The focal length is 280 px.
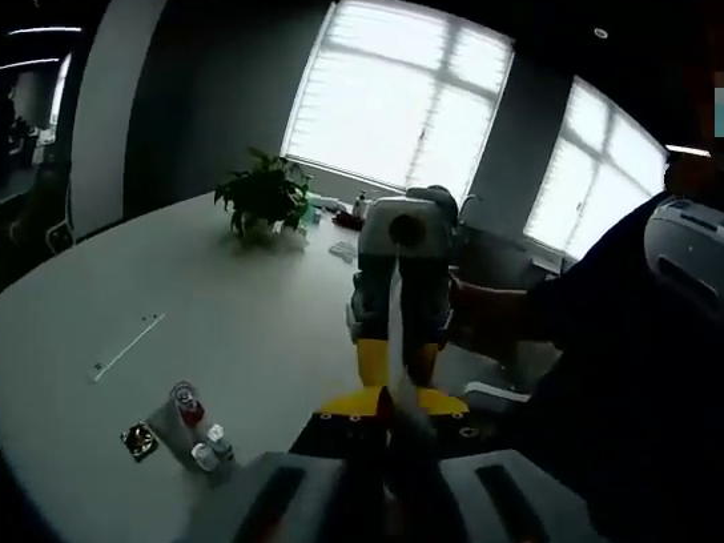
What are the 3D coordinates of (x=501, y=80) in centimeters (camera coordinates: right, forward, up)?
(120.9, 185.9, 171.6)

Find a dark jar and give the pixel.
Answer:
(139, 439)

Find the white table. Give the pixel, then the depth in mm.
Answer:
[225, 325], 658 mm

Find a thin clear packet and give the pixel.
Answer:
(393, 320)

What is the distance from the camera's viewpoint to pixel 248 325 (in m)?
0.686

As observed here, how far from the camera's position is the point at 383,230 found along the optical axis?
0.222 m

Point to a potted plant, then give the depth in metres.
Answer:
[265,198], 1.011 metres

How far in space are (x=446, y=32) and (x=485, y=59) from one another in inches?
17.02

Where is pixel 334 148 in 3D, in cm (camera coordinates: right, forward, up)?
(-26.7, 238.9, 111.6)

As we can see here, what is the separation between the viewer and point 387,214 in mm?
219

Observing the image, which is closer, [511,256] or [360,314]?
[360,314]

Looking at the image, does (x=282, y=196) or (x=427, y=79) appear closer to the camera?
(x=282, y=196)

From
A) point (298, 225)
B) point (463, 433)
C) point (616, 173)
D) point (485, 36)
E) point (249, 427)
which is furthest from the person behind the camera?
point (616, 173)

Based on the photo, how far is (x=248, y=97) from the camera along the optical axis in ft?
7.129

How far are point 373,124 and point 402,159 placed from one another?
414 mm

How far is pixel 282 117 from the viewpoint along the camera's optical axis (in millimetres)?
2239

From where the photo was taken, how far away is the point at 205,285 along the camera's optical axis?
76.4cm

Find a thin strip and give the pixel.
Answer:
(128, 348)

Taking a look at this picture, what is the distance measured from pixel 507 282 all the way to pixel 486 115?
149.9 cm

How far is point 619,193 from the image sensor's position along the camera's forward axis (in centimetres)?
199.8

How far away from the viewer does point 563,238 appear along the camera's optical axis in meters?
2.343

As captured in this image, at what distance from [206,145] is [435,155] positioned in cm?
230.7
